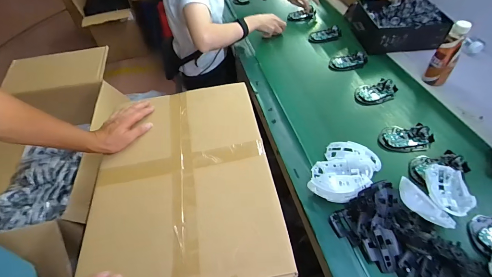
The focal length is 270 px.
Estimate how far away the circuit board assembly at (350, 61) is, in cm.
86.1
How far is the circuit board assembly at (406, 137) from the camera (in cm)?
64.5
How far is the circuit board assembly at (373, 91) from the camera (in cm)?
75.9
